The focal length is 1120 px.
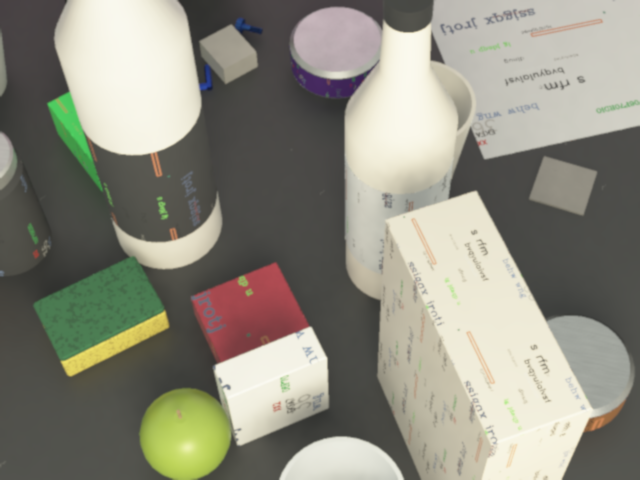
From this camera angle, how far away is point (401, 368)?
758 millimetres

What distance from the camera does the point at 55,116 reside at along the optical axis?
37.49 inches

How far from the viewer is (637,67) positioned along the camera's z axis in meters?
1.014

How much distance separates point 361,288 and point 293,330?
78 mm

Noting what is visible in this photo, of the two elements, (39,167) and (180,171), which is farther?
(39,167)

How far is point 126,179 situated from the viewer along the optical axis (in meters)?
0.808

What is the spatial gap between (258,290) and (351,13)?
29.4 centimetres

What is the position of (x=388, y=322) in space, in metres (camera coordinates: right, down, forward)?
(0.046, 0.056, 0.753)

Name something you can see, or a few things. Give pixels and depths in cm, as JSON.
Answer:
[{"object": "box", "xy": [471, 352], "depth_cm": 62.1}, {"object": "can", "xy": [334, 51], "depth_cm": 98.6}]

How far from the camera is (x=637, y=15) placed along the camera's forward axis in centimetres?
104.8

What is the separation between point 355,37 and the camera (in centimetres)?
99.4

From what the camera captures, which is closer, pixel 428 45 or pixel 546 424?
pixel 546 424

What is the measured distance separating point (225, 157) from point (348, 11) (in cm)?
17.8

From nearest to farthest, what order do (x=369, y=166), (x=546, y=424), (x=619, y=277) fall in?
1. (x=546, y=424)
2. (x=369, y=166)
3. (x=619, y=277)

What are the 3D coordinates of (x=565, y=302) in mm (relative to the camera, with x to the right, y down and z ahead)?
(195, 50, 886)

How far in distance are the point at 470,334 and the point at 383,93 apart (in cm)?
17.4

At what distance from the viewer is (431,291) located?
25.27 inches

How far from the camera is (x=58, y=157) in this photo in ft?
3.197
